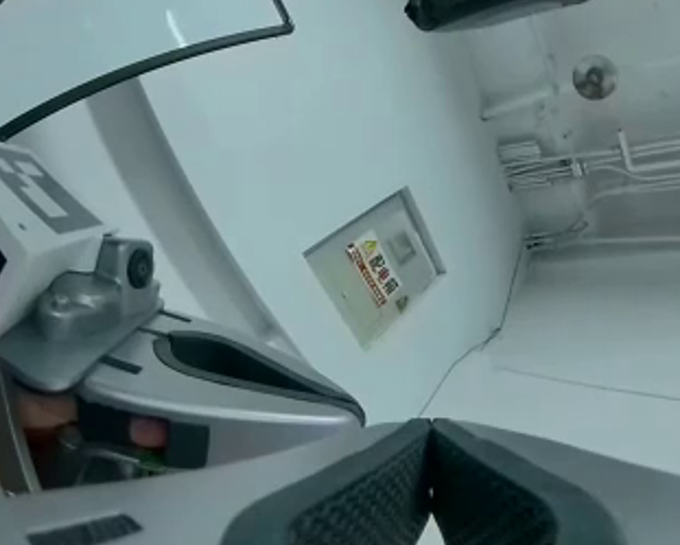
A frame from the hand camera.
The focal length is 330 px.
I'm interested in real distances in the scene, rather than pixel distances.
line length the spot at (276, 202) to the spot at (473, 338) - 48 inches
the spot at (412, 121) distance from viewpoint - 56 inches
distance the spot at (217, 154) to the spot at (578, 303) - 72 inches
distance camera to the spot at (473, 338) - 65 inches
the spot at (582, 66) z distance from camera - 40 inches
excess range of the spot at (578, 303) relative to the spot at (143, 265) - 53 inches
